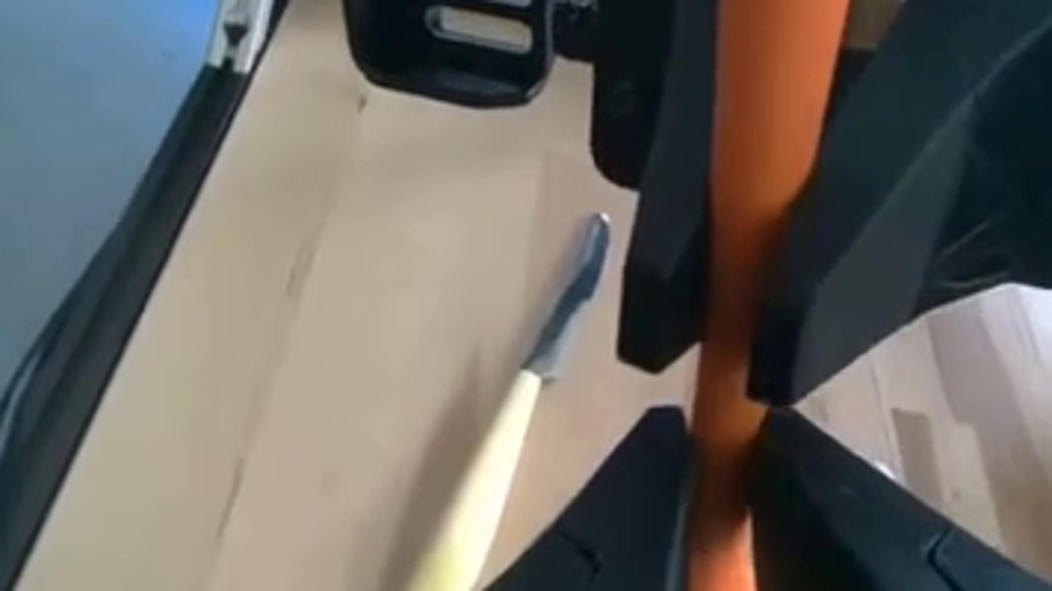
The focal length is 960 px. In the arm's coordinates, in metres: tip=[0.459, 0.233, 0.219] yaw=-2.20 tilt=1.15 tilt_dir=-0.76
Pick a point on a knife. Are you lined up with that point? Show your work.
Knife: at (500, 456)
Going straight down, the gripper lands at: (729, 440)
Offset right in the picture ≈ -0.003 m
Offset up in the picture ≈ 0.133 m
Picture right, in the arm's axes = (cos(yaw), sin(yaw)) = (cos(-2.20), sin(-2.20)) = (-0.589, -0.808)
Picture up, in the arm's axes = (-sin(yaw), cos(yaw)) = (0.808, -0.589)
Move = offset right · picture right + offset up · picture up = -0.003 · (-0.589, -0.808) + 0.133 · (0.808, -0.589) = (0.109, -0.076) m
Target = tip + move = (0.459, 0.233) + (0.109, -0.076) = (0.568, 0.157) m
Distance to move = √(0.109² + (-0.076)²) = 0.133 m
Lined up (within 0.02 m)? 0.133 ≥ 0.02, so no
